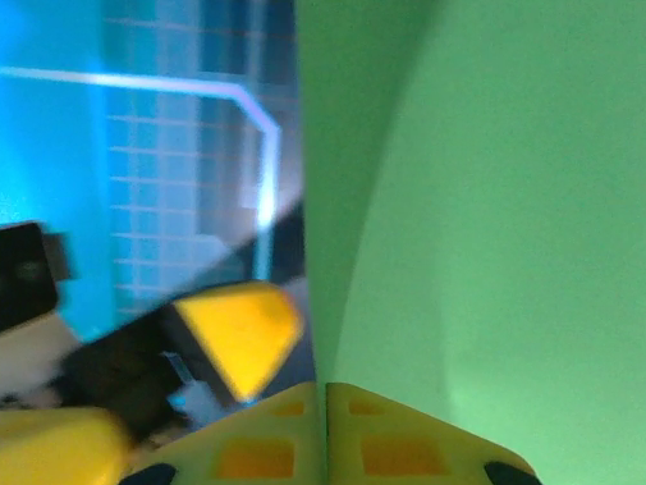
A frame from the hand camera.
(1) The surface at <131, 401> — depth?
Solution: 22.4 centimeters.
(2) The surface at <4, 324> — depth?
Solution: 19.6 centimeters.
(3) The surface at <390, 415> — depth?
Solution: 7.8 centimeters.
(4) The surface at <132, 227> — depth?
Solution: 59.9 centimeters.
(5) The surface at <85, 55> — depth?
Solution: 53.1 centimeters.
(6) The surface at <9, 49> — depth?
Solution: 51.0 centimeters.
